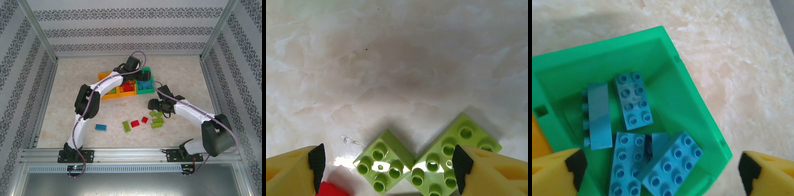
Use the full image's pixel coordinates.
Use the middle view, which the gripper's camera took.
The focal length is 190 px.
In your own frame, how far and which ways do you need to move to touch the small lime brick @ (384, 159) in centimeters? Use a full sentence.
In gripper coordinates, the offset from the fingertips to the small lime brick @ (384, 159) is 0.2 centimetres left, 3.0 centimetres down and 2.5 centimetres forward.
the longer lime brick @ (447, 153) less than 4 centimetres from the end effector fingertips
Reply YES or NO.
NO
